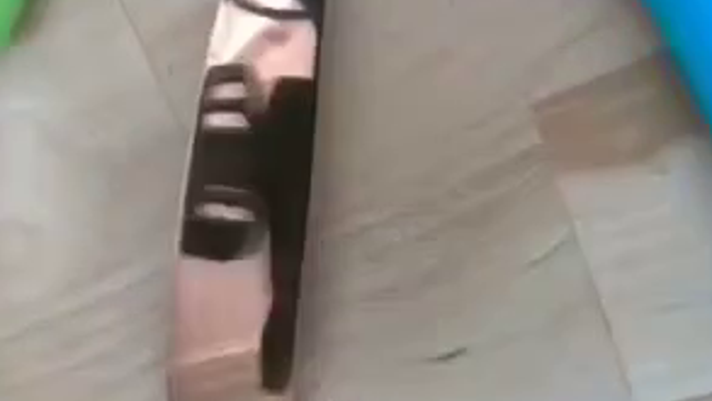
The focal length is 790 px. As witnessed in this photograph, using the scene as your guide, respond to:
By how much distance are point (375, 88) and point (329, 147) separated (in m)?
0.01

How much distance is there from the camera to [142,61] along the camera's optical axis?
0.11 metres

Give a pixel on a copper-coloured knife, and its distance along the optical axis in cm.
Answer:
(268, 95), 11.0 cm

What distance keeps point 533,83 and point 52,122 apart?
0.07m

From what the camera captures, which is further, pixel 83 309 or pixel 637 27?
pixel 83 309

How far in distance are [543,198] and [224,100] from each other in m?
0.04

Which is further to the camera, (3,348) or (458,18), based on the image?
(3,348)

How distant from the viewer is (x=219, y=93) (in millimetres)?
110

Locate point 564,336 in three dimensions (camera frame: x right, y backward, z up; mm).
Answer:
(29, -117, -20)

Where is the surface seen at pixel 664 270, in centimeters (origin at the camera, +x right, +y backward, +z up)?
(4.0, -11.2, -1.0)

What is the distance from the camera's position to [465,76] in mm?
109

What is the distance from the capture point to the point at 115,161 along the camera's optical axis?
119 millimetres

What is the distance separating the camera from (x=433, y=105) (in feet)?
0.36

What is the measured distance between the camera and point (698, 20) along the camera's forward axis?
0.336ft

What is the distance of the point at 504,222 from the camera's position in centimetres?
11.3

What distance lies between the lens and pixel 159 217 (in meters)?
0.12

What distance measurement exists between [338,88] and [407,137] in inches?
0.45
